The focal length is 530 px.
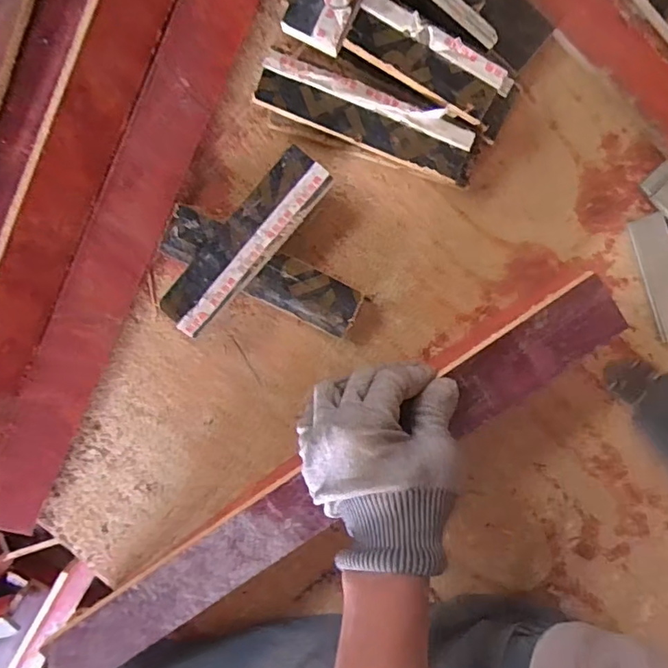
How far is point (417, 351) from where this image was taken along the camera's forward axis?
0.442 metres

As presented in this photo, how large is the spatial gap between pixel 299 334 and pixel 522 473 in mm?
224

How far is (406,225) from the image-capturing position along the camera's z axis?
0.430 m

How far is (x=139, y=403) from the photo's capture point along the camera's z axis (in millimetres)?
461

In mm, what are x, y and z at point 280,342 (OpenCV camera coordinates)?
(-44, 8, 448)

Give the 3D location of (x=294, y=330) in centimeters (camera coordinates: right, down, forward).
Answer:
(-3.2, -0.3, 44.3)

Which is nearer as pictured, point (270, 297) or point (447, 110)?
point (447, 110)

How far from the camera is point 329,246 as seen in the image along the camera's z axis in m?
0.436

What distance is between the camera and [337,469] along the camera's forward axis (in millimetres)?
342

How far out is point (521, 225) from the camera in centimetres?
42.6

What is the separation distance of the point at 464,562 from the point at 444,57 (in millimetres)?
407

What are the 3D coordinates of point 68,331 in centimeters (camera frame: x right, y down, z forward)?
(-21.1, -0.2, 43.2)

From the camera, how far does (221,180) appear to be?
0.434m

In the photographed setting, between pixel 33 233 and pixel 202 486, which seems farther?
pixel 202 486

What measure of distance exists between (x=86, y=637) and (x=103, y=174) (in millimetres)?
358

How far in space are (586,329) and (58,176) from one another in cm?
39.3

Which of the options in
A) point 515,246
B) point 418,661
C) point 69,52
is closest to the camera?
point 418,661

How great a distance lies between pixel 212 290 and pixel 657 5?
38.9 centimetres

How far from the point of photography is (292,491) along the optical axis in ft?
1.306

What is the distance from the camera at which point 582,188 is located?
0.423m

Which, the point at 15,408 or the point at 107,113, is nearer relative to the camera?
the point at 107,113

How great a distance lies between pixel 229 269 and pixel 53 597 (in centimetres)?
96.4

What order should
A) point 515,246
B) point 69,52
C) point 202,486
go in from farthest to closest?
point 202,486
point 515,246
point 69,52
